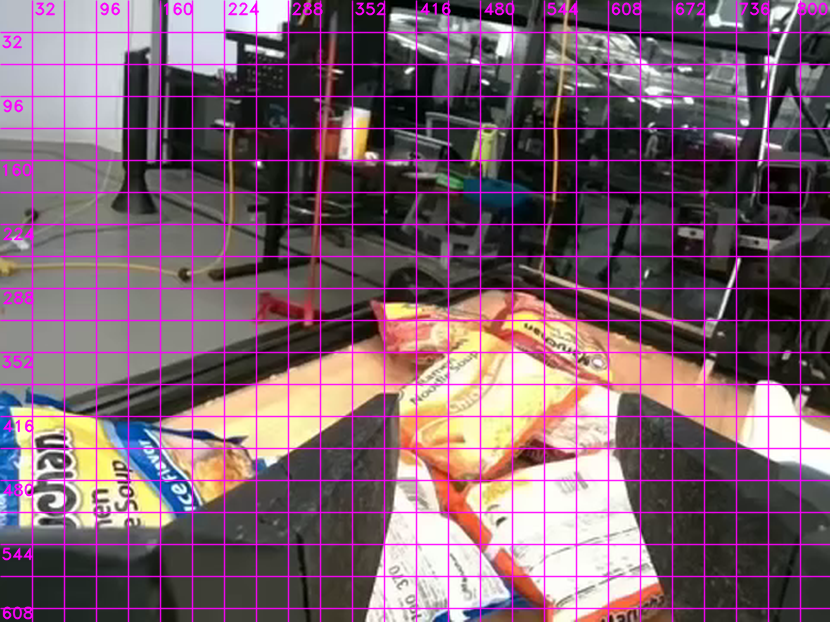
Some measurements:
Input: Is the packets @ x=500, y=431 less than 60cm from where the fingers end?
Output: yes
